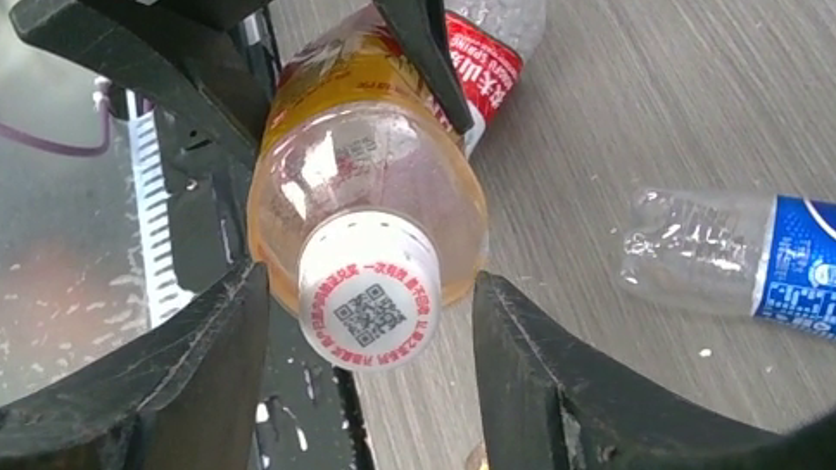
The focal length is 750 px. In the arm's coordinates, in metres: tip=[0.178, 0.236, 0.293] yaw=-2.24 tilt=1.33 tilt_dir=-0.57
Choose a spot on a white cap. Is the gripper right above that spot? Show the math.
White cap: at (368, 279)
Going straight down, the gripper lands at: (365, 283)
Gap right in the picture ≈ 0.003 m
Gap up in the picture ≈ -0.001 m
Picture right, in the arm's axes = (cos(yaw), sin(yaw)) = (cos(-2.24), sin(-2.24)) = (-0.620, -0.784)
Picture up, in the arm's axes = (-sin(yaw), cos(yaw)) = (0.784, -0.620)
Move = gap right * picture right + gap up * picture up = 0.003 * (-0.620, -0.784) + (-0.001) * (0.784, -0.620) = (-0.003, -0.002) m
Goal = tip + move = (0.178, 0.236) + (-0.003, -0.002) = (0.175, 0.234) m
Distance to move = sqrt((-0.003)^2 + (-0.002)^2) = 0.004 m
Lined up (within 0.02 m)? 0.004 < 0.02, so yes
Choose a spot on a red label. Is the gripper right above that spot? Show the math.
Red label: at (486, 63)
Going straight down, the gripper lands at: (365, 283)
Gap right in the picture ≈ -0.021 m (as if seen from straight overhead; perspective puts the point's pixel right of the landing spot)
Gap up in the picture ≈ 0.204 m
Picture right, in the arm's axes = (cos(yaw), sin(yaw)) = (cos(-2.24), sin(-2.24)) = (-0.620, -0.784)
Picture up, in the arm's axes = (-sin(yaw), cos(yaw)) = (0.784, -0.620)
Move = gap right * picture right + gap up * picture up = -0.021 * (-0.620, -0.784) + 0.204 * (0.784, -0.620) = (0.173, -0.110) m
Goal = tip + move = (0.178, 0.236) + (0.173, -0.110) = (0.351, 0.126) m
Distance to move = sqrt(0.173^2 + (-0.110)^2) = 0.205 m
Lined up (within 0.02 m)? 0.205 >= 0.02, so no
